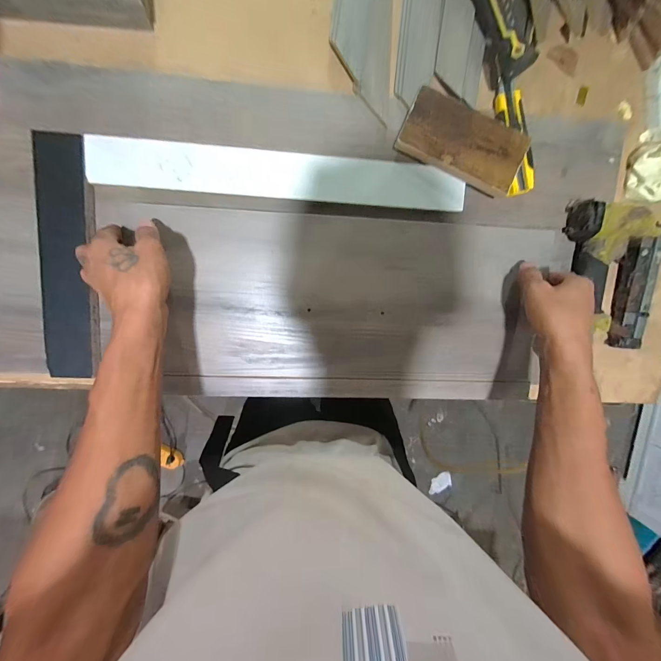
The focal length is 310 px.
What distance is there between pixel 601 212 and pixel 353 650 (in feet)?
1.68

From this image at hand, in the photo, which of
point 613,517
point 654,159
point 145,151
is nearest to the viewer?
point 613,517

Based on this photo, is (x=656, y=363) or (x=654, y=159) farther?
(x=656, y=363)

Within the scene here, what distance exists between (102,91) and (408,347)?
0.49 metres

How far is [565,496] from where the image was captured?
0.916 ft

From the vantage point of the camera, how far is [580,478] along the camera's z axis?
0.28m

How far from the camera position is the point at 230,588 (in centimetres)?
20.9

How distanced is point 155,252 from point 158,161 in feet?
0.49

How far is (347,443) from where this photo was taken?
46.6cm

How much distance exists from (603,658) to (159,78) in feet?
2.29

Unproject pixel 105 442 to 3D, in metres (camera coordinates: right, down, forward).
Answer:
(-0.175, 0.087, 0.239)

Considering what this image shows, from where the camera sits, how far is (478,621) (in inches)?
7.41

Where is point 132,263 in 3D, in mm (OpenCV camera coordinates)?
(-179, -61, 279)

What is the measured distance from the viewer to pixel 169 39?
364 millimetres

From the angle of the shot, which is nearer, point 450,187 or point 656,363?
point 450,187

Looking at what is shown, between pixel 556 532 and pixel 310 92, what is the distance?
1.779ft

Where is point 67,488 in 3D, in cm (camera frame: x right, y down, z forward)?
(-19.3, 11.6, 22.5)

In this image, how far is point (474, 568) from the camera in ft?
0.76

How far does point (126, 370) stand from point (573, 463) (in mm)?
406

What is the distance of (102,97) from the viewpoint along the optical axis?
1.201 ft

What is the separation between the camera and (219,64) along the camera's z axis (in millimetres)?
371

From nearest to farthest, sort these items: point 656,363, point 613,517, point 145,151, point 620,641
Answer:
point 620,641 < point 613,517 < point 145,151 < point 656,363

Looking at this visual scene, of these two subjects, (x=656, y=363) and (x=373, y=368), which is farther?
(x=656, y=363)
